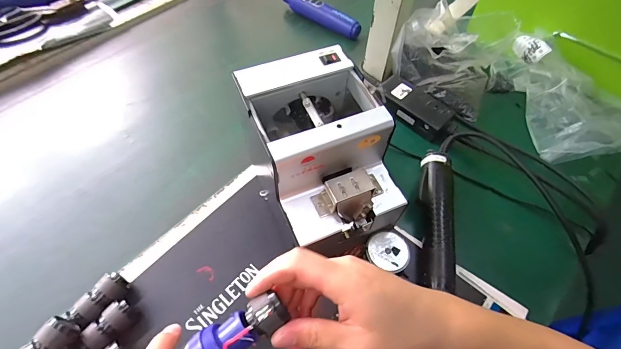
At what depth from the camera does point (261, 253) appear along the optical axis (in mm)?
386

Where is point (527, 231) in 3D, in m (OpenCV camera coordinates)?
(0.268, 0.070, 0.416)

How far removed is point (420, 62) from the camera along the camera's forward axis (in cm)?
48.3

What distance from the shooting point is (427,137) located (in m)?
0.493

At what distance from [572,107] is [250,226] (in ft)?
1.530

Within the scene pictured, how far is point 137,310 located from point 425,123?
0.424 metres

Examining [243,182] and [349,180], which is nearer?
[349,180]

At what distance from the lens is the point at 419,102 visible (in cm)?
49.0

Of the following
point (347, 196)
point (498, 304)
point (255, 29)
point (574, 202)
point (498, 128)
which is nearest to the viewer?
point (347, 196)

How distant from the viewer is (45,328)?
0.297 meters

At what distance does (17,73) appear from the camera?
0.544 meters

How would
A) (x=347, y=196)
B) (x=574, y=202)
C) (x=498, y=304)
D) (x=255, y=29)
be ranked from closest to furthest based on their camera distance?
1. (x=347, y=196)
2. (x=498, y=304)
3. (x=574, y=202)
4. (x=255, y=29)

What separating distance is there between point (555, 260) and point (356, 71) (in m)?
0.326

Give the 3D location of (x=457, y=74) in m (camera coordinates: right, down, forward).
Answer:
(0.218, -0.148, 0.496)

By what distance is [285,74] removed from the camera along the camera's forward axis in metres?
0.348

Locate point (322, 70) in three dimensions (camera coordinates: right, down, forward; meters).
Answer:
(0.013, -0.110, 0.354)

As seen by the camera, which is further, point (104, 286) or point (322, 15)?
point (322, 15)

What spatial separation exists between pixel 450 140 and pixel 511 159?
78mm

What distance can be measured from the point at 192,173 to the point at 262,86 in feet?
0.636

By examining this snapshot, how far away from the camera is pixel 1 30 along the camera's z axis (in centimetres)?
59.0

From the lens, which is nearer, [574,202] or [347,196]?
[347,196]

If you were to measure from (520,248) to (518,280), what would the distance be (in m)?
0.039

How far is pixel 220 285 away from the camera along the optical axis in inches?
14.59
